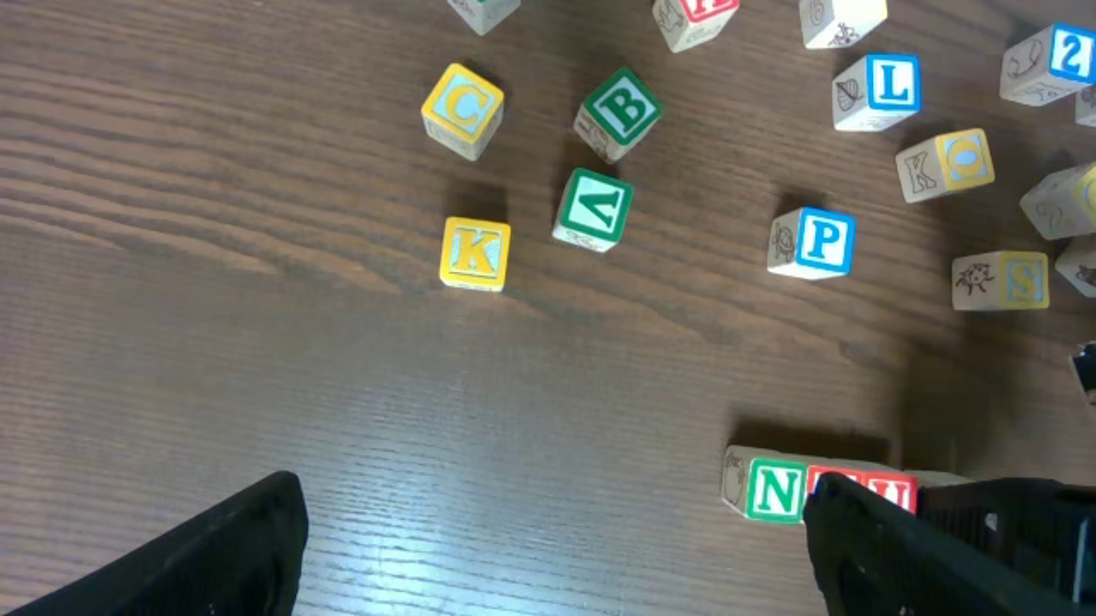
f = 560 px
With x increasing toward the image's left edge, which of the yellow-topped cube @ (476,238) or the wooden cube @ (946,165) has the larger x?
The yellow-topped cube
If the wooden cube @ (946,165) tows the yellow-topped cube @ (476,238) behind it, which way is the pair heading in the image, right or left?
Right
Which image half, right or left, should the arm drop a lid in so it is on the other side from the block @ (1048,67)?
Left
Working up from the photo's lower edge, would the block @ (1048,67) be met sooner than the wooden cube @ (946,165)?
No
